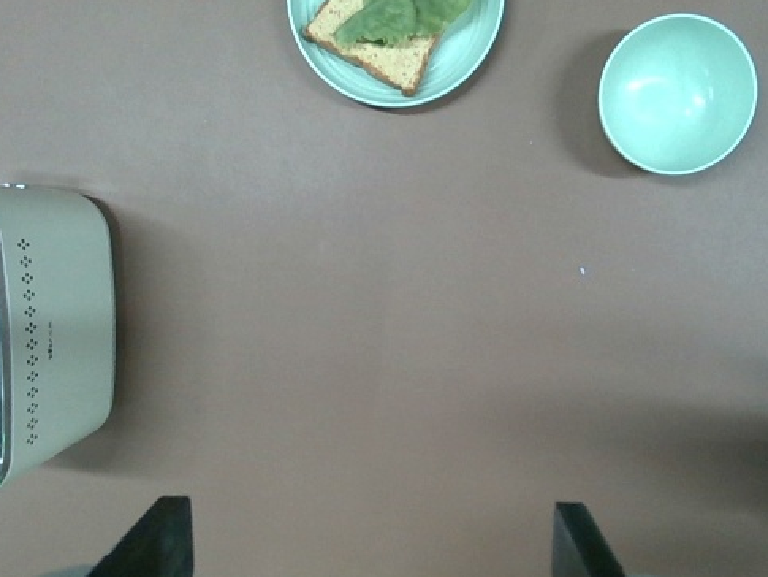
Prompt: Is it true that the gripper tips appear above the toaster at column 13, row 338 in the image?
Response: no

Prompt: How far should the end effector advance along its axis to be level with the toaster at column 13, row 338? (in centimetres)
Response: 29.9cm

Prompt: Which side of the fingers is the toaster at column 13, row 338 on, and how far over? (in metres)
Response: 0.292m left

